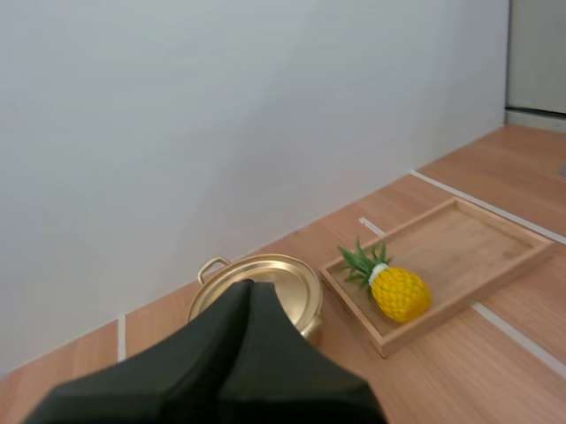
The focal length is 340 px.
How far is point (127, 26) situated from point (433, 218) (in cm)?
51.2

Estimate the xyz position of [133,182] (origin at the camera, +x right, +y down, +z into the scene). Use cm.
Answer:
(-22.7, -4.0, 50.2)

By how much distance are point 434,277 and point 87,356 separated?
53.7cm

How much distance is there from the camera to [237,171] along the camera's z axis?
22.04 inches

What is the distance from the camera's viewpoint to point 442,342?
389 millimetres

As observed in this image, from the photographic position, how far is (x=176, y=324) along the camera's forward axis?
1.759ft

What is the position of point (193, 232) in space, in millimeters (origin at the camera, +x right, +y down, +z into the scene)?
(-160, 39, 575)

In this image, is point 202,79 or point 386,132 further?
point 386,132

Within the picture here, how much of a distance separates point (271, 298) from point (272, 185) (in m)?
0.494

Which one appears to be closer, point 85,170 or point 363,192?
point 85,170

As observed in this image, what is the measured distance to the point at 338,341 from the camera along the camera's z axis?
43.0cm

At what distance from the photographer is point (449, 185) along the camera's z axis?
0.628m

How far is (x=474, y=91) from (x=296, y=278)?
54.4 centimetres

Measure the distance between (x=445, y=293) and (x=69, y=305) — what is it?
562mm

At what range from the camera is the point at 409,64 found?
59.9 centimetres

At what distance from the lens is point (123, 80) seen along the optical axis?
0.441m

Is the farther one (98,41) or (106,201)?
(106,201)

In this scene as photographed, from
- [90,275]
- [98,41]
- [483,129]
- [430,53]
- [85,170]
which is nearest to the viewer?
[98,41]

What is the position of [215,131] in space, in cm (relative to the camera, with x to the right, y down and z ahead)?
(-11.1, -11.8, 51.7)

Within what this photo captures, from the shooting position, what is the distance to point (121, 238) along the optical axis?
1.742 feet

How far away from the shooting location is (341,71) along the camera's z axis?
55.5cm

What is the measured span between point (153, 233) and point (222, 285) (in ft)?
0.538

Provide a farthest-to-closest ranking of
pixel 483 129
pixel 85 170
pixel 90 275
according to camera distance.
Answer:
pixel 483 129 → pixel 90 275 → pixel 85 170
